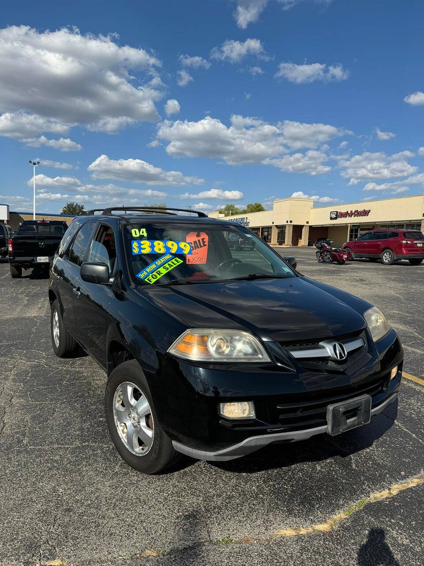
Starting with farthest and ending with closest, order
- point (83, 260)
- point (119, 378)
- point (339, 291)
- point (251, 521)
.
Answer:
1. point (83, 260)
2. point (339, 291)
3. point (119, 378)
4. point (251, 521)

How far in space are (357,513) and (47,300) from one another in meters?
8.42

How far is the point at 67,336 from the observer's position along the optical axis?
4672mm

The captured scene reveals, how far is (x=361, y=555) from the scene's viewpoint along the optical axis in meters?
2.01

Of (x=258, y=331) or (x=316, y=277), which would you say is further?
(x=316, y=277)

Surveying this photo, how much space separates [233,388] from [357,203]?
46428 millimetres

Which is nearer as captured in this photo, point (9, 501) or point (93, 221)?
point (9, 501)

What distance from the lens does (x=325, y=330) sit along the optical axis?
243 cm

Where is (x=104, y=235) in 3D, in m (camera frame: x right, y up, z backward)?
(-1.05, 0.46, -3.83)

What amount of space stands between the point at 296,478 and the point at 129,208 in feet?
10.6

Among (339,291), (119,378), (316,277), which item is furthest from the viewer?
(316,277)

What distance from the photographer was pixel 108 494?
2.43 metres

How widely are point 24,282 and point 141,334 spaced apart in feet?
35.3

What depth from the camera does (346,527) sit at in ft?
7.19

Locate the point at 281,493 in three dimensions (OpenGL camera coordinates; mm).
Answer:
(432, -1305, -2459)

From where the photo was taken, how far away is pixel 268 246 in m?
4.33

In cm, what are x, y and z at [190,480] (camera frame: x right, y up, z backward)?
(-14, -129, -258)

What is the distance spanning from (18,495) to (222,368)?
1.50 metres

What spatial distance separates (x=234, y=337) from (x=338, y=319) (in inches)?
29.7

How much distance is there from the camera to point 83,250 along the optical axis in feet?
14.0

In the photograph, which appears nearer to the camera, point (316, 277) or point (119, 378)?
point (119, 378)

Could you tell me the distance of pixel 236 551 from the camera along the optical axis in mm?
2023

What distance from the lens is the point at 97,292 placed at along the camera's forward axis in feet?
11.1
